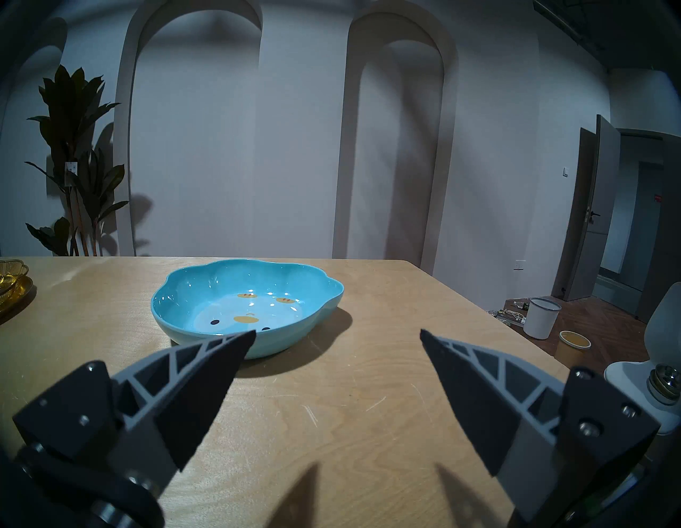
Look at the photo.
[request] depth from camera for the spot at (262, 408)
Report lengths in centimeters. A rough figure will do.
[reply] 21 cm
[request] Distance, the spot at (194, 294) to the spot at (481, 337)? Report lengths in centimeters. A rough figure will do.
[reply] 41 cm
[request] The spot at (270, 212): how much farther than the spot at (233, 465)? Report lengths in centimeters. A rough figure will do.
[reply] 138 cm
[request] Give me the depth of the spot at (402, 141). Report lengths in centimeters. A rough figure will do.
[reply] 179 cm
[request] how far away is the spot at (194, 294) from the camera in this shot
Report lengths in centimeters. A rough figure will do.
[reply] 36 cm
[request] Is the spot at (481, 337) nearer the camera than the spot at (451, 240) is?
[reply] yes
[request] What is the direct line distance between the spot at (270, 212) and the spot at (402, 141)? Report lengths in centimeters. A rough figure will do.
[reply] 107 cm
